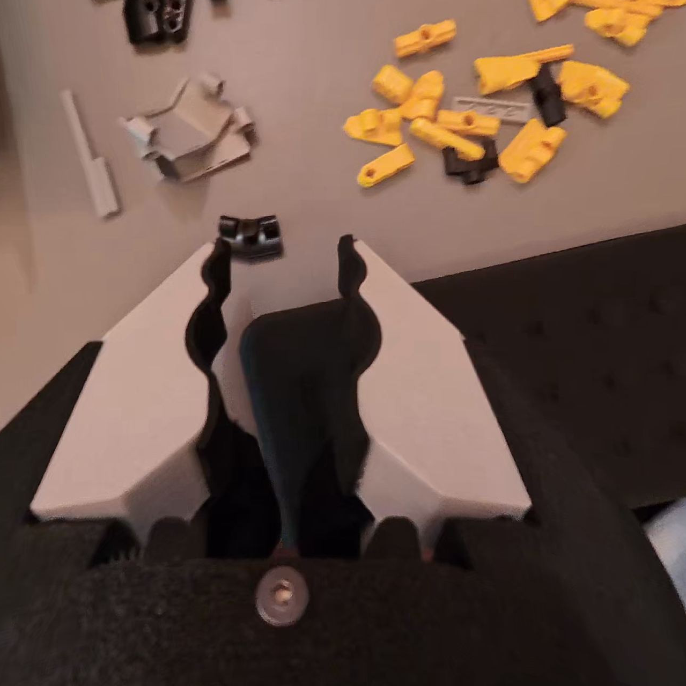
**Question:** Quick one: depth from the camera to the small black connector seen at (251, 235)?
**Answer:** 166 mm

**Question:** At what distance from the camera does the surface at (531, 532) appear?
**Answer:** 68 mm

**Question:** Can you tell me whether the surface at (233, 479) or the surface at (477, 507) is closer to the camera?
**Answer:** the surface at (477, 507)

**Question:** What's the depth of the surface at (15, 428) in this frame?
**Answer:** 69 mm

